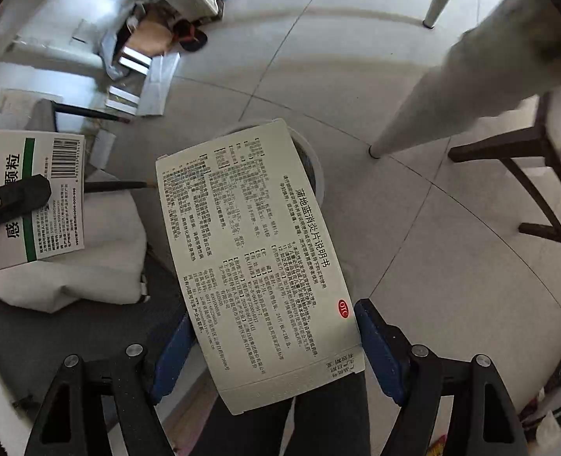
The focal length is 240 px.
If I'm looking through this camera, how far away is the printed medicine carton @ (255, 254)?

Depth: 0.107 m.

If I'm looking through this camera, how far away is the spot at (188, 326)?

Depth: 0.099 m.

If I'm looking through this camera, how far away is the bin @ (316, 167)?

Depth: 0.414 m.

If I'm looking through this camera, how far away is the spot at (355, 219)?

Depth: 0.671 m.

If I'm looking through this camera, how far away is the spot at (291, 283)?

Depth: 0.106 m.

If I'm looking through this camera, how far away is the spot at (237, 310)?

Depth: 0.102 m.

